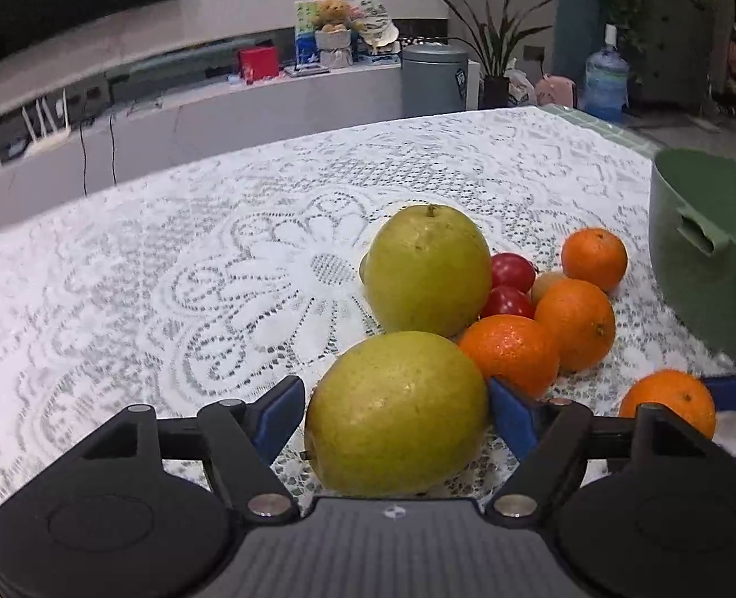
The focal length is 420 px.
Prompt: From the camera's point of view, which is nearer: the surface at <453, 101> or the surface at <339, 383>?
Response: Comparing the surface at <453, 101> with the surface at <339, 383>, the nearer to the camera is the surface at <339, 383>.

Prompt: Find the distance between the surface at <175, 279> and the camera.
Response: The surface at <175, 279> has a depth from the camera of 27.3 cm.

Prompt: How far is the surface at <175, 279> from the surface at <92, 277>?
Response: A string stretched from the surface at <175, 279> to the surface at <92, 277> would measure 8.4 cm.

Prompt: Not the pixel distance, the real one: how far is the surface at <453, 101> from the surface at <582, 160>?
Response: The segment joining the surface at <453, 101> and the surface at <582, 160> has a length of 112.8 cm.

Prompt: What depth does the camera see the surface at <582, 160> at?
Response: The surface at <582, 160> is at a depth of 41.3 cm.

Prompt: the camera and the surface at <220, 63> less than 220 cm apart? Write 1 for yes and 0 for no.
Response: 1

